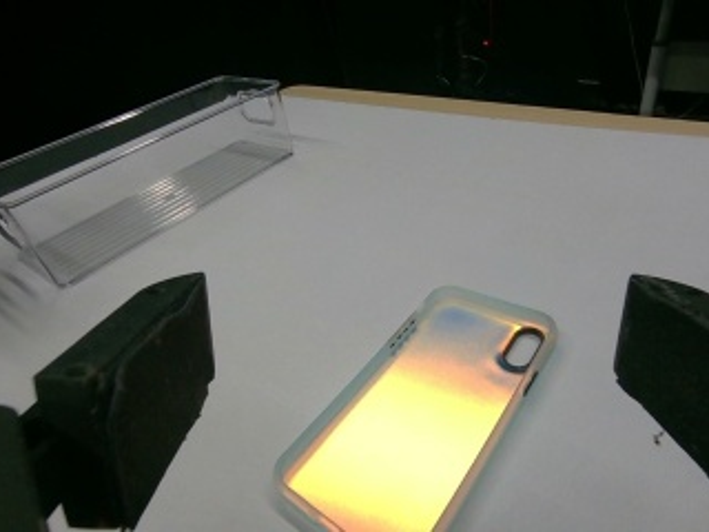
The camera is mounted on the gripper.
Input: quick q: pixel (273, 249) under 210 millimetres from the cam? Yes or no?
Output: No.
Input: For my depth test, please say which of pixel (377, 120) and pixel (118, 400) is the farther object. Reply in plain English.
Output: It would be pixel (377, 120).
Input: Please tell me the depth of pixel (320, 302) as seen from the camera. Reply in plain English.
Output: About 304 millimetres.
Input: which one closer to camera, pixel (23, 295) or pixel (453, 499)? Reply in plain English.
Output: Going with pixel (453, 499).
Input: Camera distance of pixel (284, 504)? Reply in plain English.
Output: The depth is 201 millimetres.
